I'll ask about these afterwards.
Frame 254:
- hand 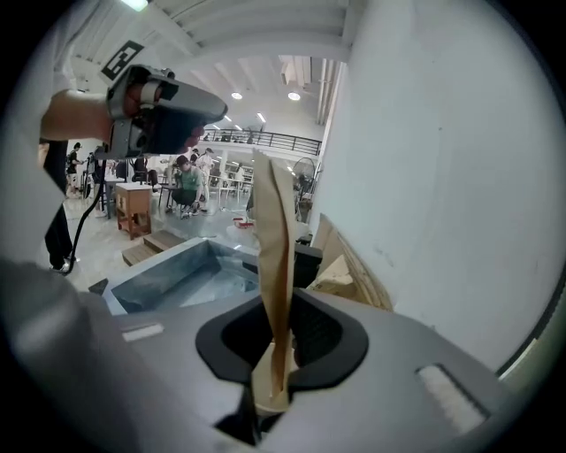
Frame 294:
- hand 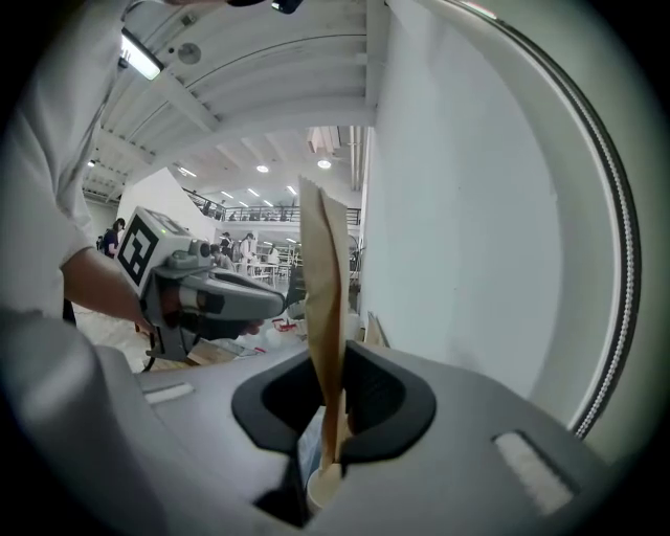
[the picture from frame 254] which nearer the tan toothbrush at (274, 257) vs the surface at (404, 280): the tan toothbrush at (274, 257)
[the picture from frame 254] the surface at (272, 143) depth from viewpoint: 575 cm
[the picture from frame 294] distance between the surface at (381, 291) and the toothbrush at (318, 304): 66 cm
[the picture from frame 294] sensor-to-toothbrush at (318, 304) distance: 8 cm
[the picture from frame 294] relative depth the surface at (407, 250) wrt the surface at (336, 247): 31 cm
